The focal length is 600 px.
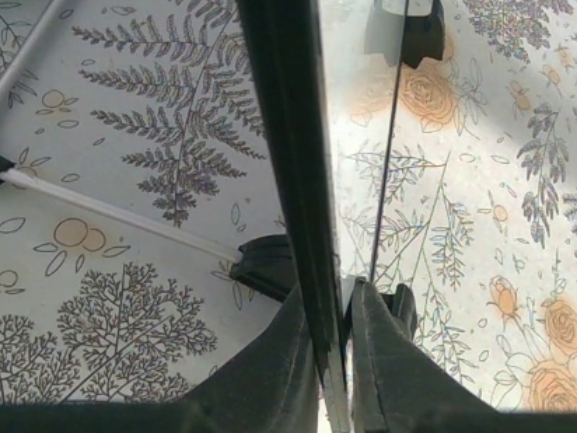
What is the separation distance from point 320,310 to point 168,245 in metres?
0.135

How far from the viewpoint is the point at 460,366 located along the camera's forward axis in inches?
9.98

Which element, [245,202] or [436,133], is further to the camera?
[436,133]

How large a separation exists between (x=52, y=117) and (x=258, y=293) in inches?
3.83

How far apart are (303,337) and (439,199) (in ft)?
0.658

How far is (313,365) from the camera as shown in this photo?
97 mm

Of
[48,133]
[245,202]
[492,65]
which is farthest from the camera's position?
[492,65]

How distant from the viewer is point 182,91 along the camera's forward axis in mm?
251

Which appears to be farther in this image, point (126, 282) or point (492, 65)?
point (492, 65)

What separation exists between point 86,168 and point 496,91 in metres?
0.237

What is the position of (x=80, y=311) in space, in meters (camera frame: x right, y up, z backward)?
(-0.066, -0.031, -0.200)

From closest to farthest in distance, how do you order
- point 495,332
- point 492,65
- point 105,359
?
point 105,359
point 495,332
point 492,65

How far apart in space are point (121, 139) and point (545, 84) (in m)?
0.272

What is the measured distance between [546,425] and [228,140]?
226 mm

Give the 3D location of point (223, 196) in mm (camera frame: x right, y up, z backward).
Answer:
(-25, 8, -239)

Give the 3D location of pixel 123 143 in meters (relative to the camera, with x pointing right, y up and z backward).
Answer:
(-0.060, 0.027, -0.230)

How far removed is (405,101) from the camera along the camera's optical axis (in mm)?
307

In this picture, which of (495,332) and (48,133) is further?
(495,332)

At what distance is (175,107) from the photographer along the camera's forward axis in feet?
0.808

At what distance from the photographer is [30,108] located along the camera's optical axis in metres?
0.221

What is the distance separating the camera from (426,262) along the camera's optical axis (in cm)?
26.9

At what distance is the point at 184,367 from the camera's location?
205 mm

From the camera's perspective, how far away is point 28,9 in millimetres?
237
